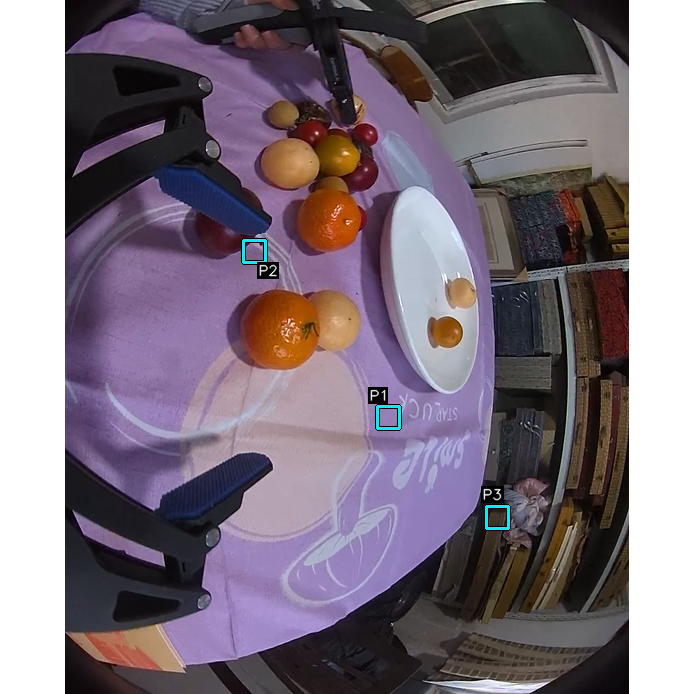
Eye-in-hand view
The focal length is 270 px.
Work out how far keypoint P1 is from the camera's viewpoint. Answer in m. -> 0.257
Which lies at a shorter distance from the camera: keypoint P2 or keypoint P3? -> keypoint P2
